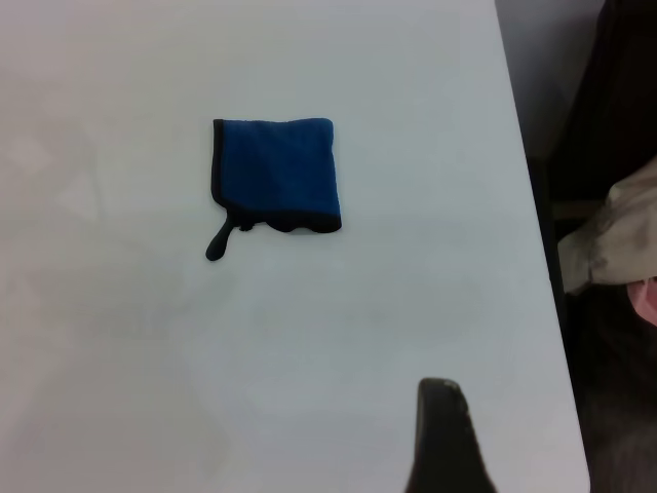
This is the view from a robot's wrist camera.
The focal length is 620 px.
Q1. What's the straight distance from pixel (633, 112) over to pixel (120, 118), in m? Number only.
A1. 0.696

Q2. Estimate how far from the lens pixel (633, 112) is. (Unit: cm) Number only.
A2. 88.7

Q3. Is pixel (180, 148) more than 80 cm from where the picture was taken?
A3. No.

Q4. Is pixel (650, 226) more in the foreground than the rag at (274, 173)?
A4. No.

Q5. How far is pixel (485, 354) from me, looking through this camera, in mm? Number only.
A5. 493

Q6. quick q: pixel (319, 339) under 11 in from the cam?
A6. No.

